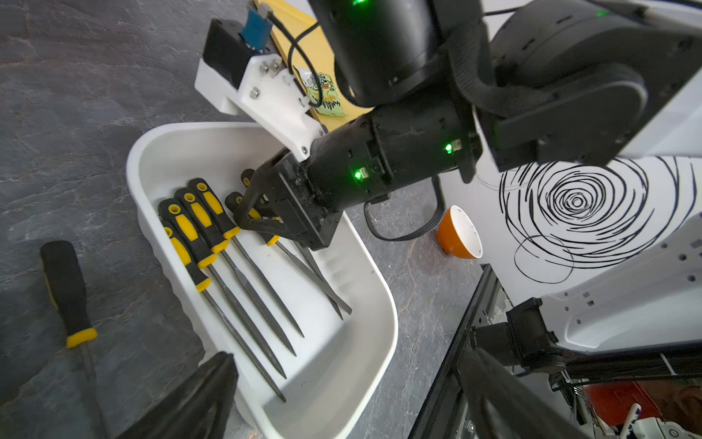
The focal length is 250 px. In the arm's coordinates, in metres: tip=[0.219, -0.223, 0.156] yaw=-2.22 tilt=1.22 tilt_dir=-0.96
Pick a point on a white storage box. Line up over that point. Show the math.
White storage box: pixel (344, 351)
Going straight down, the gripper lands at: (220, 388)
Offset right in the picture ≈ 0.111 m
Offset up in the picture ≈ 0.035 m
Picture right, in the arm's axes = (cos(yaw), sin(yaw)) = (cos(-2.22), sin(-2.22)) = (-0.605, -0.797)
Picture up, in the arm's axes = (-sin(yaw), cos(yaw)) = (0.797, -0.605)
Move = offset right · picture right + offset up · picture up = 0.111 · (-0.605, -0.797) + 0.035 · (0.797, -0.605) = (-0.039, -0.110) m
Target = tip + move = (0.219, -0.223) + (-0.039, -0.110) = (0.180, -0.333) m
Length of the move = √((-0.039)² + (-0.110)²) = 0.117 m
Lined up already (within 0.02 m)? 0.117 ≥ 0.02, so no
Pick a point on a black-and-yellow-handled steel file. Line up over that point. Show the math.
Black-and-yellow-handled steel file: pixel (172, 212)
Going straight down, the gripper lands at: (220, 388)
Offset right in the picture ≈ -0.078 m
Offset up in the picture ≈ 0.109 m
Picture right, in the arm's axes = (cos(yaw), sin(yaw)) = (cos(-2.22), sin(-2.22)) = (-0.605, -0.797)
Picture up, in the arm's axes = (-sin(yaw), cos(yaw)) = (0.797, -0.605)
Move = offset right · picture right + offset up · picture up = -0.078 · (-0.605, -0.797) + 0.109 · (0.797, -0.605) = (0.134, -0.004) m
Target = tip + move = (0.219, -0.223) + (0.134, -0.004) = (0.353, -0.227) m
Length of the move = √(0.134² + (-0.004)²) = 0.134 m
Lined up already (within 0.02 m)? 0.134 ≥ 0.02, so no
